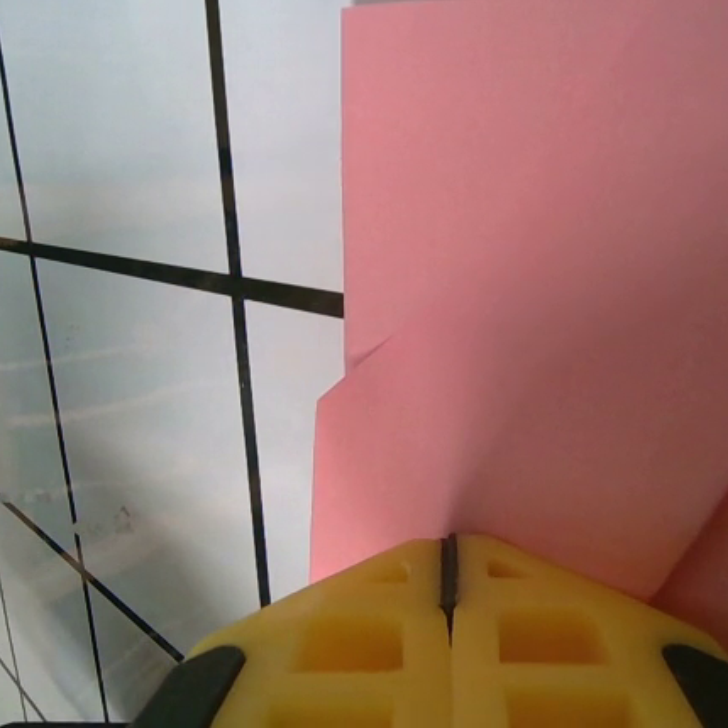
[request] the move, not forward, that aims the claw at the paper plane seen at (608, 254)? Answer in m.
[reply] Right by 0.016 m, up by 0.047 m
